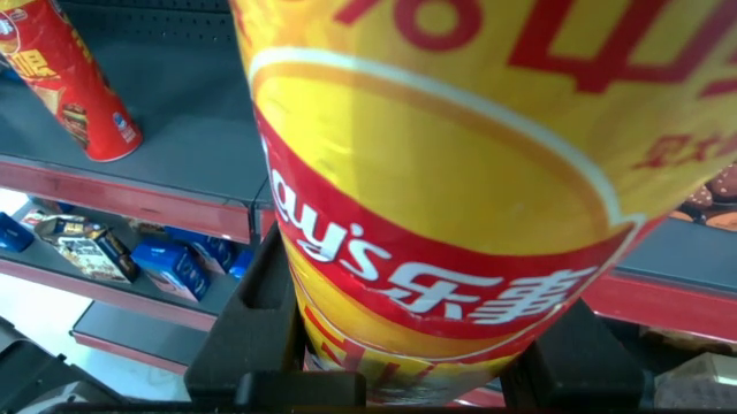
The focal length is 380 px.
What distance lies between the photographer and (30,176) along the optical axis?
0.45m

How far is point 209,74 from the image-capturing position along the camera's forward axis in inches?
20.37

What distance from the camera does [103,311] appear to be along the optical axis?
1.19 m

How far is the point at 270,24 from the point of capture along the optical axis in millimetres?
39

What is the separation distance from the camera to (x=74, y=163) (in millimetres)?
424

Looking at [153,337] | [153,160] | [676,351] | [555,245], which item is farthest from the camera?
[153,337]

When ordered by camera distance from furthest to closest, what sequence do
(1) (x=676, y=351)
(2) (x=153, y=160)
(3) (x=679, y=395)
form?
1. (1) (x=676, y=351)
2. (2) (x=153, y=160)
3. (3) (x=679, y=395)

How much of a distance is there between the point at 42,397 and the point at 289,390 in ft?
1.60

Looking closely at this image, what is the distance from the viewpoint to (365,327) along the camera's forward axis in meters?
0.07

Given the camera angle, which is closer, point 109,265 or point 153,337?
point 109,265

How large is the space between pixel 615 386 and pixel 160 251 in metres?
0.73

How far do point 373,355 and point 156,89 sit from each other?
0.55 metres

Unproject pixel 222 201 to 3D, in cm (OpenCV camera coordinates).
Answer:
(-14.5, -0.5, 37.1)

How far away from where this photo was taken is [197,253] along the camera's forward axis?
706 mm

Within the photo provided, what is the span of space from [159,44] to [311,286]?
0.66 metres

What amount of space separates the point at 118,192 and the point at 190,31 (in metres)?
0.29

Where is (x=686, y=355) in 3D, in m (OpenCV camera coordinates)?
(0.510, 0.240, 0.606)

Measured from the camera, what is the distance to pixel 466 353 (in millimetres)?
69

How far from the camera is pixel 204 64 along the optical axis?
0.53 meters

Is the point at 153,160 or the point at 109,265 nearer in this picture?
the point at 153,160

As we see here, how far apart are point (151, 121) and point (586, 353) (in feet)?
1.69

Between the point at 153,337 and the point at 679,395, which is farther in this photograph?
the point at 153,337

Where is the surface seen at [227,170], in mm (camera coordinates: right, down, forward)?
(-150, -38, 397)
